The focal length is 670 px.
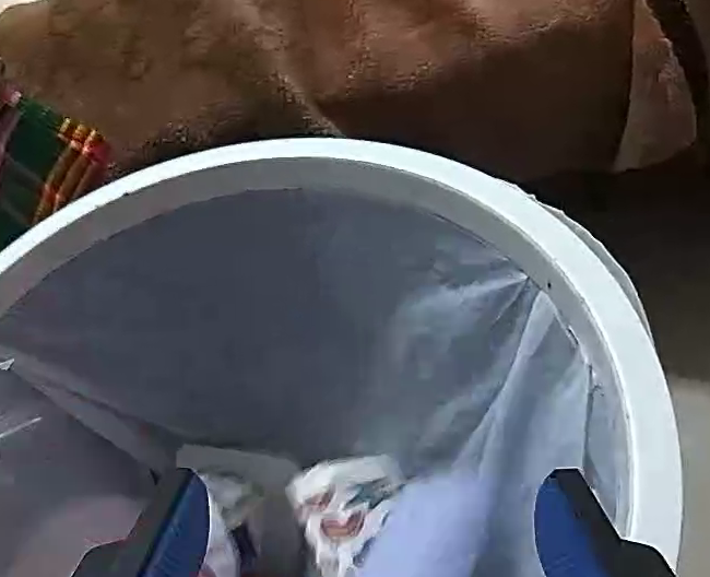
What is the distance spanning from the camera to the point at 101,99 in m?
0.508

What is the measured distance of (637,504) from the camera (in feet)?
0.404

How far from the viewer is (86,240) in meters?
0.233

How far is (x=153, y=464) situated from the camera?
286 mm

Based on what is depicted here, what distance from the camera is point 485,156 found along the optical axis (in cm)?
56.7

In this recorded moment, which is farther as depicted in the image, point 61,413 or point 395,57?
point 395,57

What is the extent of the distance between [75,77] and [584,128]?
1.447 feet

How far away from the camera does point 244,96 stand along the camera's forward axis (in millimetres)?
510

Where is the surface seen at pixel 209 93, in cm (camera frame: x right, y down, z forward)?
(-11.5, -15.5, 51.0)

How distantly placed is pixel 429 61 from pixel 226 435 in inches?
13.97

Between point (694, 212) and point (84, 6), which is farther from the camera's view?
point (694, 212)

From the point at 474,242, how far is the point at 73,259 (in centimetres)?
14.3

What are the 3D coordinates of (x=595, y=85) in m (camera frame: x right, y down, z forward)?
(0.209, -0.178, 0.544)

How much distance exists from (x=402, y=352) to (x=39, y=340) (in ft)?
0.445

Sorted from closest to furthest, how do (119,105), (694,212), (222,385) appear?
(222,385) → (119,105) → (694,212)

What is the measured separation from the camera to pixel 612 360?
0.487 feet

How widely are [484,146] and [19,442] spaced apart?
447 millimetres

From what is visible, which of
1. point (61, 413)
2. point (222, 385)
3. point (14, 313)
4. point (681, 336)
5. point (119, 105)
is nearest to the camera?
point (14, 313)

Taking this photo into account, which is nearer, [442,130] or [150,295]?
[150,295]

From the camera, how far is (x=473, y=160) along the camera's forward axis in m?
0.568

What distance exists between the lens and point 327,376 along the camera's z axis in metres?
0.265

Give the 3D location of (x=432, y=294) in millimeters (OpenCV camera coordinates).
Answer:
(26, 2, 224)
